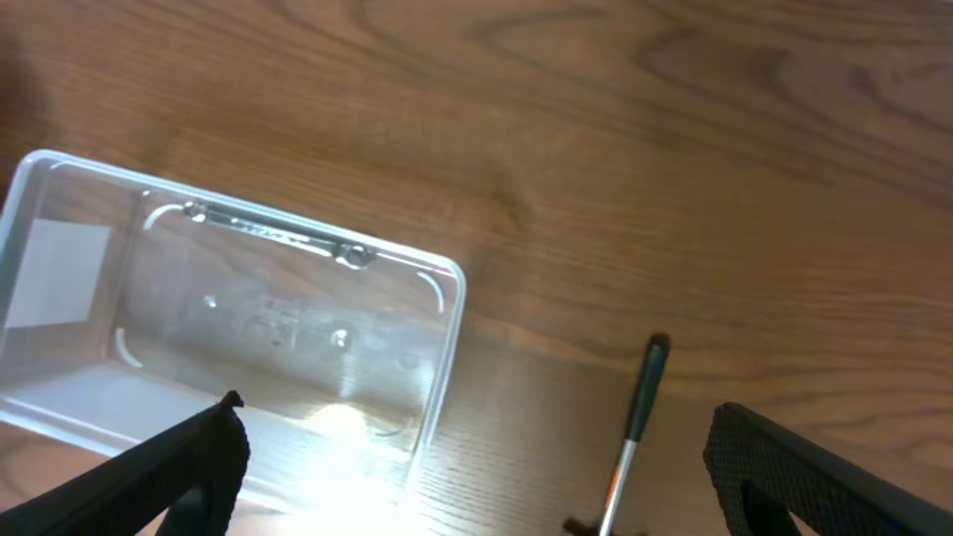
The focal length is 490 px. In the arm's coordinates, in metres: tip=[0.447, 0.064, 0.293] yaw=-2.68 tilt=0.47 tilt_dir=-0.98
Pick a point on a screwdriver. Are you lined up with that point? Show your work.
Screwdriver: pixel (657, 349)
Going straight down, the gripper lands at: (498, 323)
Gap right in the picture: about 0.127 m
Gap up in the picture: about -0.019 m
Picture right, in the arm's axes = (cos(yaw), sin(yaw)) = (cos(-2.68), sin(-2.68)) = (-0.895, -0.445)
Picture up, in the arm's axes = (-sin(yaw), cos(yaw)) = (0.445, -0.895)
Move = gap right * picture right + gap up * picture up = 0.127 * (-0.895, -0.445) + (-0.019) * (0.445, -0.895) = (-0.122, -0.040) m
New position = tip + move = (0.447, 0.064) + (-0.122, -0.040) = (0.325, 0.024) m
Length of the move = sqrt((-0.122)^2 + (-0.040)^2) = 0.128 m
Lined up (within 0.02 m)? 0.128 >= 0.02, so no
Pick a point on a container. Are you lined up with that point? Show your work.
Container: pixel (186, 295)
Going straight down, the gripper lands at: (498, 323)
Gap right in the picture: about -0.272 m
Gap up in the picture: about 0.020 m
Picture right, in the arm's axes = (cos(yaw), sin(yaw)) = (cos(-2.68), sin(-2.68)) = (-0.895, -0.445)
Picture up, in the arm's axes = (-sin(yaw), cos(yaw)) = (0.445, -0.895)
Move = gap right * picture right + gap up * picture up = -0.272 * (-0.895, -0.445) + 0.020 * (0.445, -0.895) = (0.252, 0.103) m
New position = tip + move = (0.447, 0.064) + (0.252, 0.103) = (0.699, 0.167) m
Length of the move = sqrt(0.252^2 + 0.103^2) = 0.272 m
Lined up (within 0.02 m)? 0.272 >= 0.02, so no
